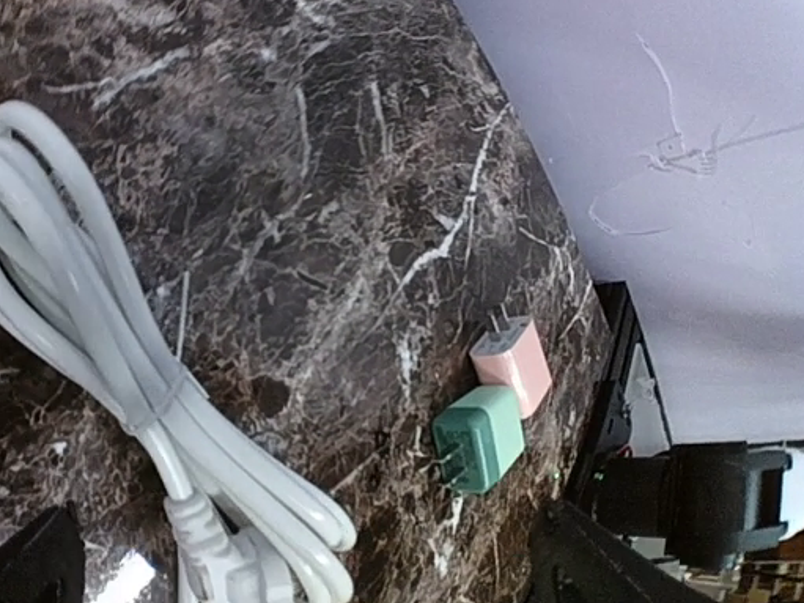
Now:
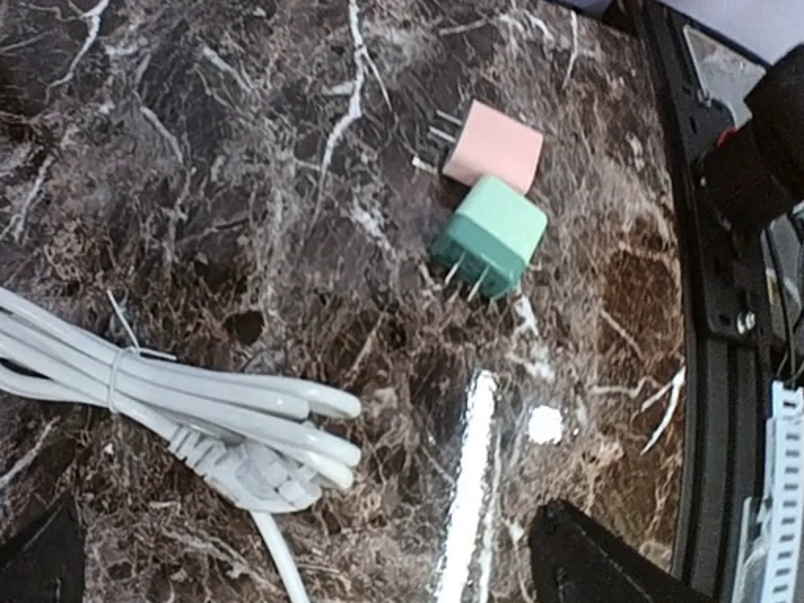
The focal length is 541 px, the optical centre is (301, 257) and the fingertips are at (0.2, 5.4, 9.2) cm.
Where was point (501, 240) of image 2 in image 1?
[496, 453]
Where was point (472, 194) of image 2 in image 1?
[494, 397]
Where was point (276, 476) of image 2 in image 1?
[278, 598]
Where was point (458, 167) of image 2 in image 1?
[494, 366]
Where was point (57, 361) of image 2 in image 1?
[110, 330]
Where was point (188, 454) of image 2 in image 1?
[194, 529]
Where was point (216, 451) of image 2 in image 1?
[221, 539]
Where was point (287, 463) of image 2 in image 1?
[295, 590]
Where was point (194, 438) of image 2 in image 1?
[207, 515]
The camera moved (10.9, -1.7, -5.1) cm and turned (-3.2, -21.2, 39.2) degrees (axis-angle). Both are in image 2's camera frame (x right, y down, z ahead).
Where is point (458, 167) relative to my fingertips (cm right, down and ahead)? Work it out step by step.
Same point in image 1: (494, 366)
Lens distortion: small
Corrected for the turn = (494, 366) rotated by (3.2, 21.2, -39.2) degrees = (775, 100)
Disparity in x = 775 - 458 = 317 px
Pixels from centre = 775 - 301 = 474 px
Depth = (focal length × move right - pixels from centre × move ahead) / disparity = (541 × 10.9 - 474 × (-5.1)) / 317 = (5896.9 - (-2417.4)) / 317 = 8314.3 / 317 = 26.2 cm
Right of the camera ≈ 7.9 cm
Down from the camera ≈ -4.5 cm
From the fingertips = (right, down, depth) - fingertips = (7.9, -4.5, 26.2) - (0.2, 5.4, 9.2) = (7.7, -9.9, 17.0) cm
If I closed now, would that point be between the fingertips? no
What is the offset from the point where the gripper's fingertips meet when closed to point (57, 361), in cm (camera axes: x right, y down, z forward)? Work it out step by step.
Same point in image 1: (110, 330)
Lens distortion: noticeable, but triangulation still works here
Corrected for the turn = (110, 330) rotated by (3.2, 21.2, -39.2) degrees = (378, 334)
Disparity in x = 378 - 57 = 321 px
Pixels from centre = 378 - 301 = 77 px
Depth = (focal length × move right - pixels from centre × move ahead) / disparity = (541 × 10.9 - 77 × (-5.1)) / 321 = (5896.9 - (-392.7)) / 321 = 6289.6 / 321 = 19.6 cm
Right of the camera ≈ -9.6 cm
Down from the camera ≈ 4.1 cm
From the fingertips = (right, down, depth) - fingertips = (-9.6, 4.1, 19.6) - (0.2, 5.4, 9.2) = (-9.8, -1.3, 10.4) cm
If I closed now, would that point be between the fingertips? no
